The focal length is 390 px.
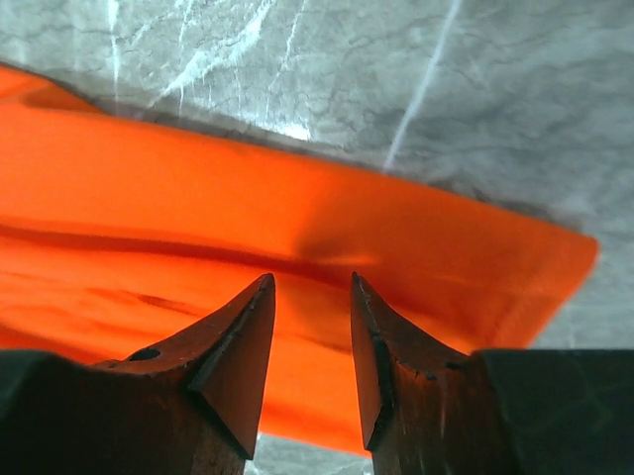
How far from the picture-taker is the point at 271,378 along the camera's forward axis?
217mm

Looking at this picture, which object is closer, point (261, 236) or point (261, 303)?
point (261, 303)

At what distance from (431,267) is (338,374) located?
0.284ft

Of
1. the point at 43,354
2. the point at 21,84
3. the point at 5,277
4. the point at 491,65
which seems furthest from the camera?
the point at 5,277

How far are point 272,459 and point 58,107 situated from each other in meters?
0.26

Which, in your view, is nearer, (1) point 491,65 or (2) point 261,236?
(1) point 491,65

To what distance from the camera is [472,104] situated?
12.9 centimetres

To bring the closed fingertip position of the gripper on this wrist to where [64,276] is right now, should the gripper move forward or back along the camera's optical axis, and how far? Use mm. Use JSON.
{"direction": "forward", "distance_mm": 34}

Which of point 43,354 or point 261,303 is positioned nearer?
point 43,354

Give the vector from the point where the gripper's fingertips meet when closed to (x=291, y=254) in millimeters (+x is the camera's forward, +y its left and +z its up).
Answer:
(14, 9, 10)

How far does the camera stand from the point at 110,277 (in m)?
0.18

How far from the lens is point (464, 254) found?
151 millimetres

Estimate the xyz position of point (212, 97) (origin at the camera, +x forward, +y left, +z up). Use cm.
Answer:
(14.1, 4.1, 5.0)

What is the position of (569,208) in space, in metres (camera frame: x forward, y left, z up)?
(0.143, -0.091, 0.010)

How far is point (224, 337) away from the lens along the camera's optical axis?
8.7 centimetres

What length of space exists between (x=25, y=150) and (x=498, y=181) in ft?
0.59

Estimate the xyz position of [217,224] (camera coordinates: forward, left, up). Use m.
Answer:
(0.161, 0.045, 0.005)

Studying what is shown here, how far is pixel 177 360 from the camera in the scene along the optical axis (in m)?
0.07

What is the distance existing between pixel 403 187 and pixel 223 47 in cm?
7.9

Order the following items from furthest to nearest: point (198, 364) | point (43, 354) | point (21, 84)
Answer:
point (21, 84)
point (198, 364)
point (43, 354)

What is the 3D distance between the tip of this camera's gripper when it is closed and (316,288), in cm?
1.9

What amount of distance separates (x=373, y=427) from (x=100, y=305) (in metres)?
0.17

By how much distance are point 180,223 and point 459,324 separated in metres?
0.12

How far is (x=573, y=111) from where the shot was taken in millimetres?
125

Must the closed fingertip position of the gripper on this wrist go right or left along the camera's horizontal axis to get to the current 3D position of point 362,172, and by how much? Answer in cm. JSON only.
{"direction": "right", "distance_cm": 1.9}

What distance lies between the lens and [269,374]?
0.704ft

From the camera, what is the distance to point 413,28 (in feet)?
0.39
